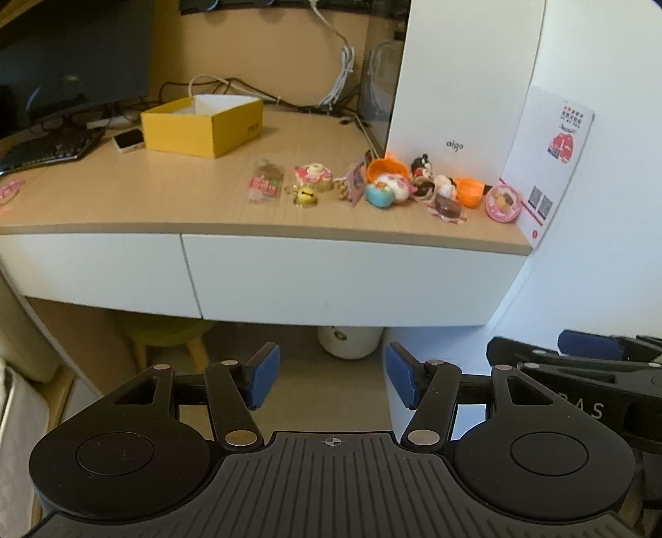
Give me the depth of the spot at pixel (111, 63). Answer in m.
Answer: 0.479 meters.
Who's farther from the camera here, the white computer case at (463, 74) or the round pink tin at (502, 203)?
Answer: The round pink tin.
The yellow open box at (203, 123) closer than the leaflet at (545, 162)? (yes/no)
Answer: No.
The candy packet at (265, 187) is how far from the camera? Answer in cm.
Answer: 41.1 centimeters.
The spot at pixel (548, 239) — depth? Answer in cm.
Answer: 38.2 centimeters.
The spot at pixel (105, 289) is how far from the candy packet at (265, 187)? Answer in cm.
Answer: 30.4 centimeters.
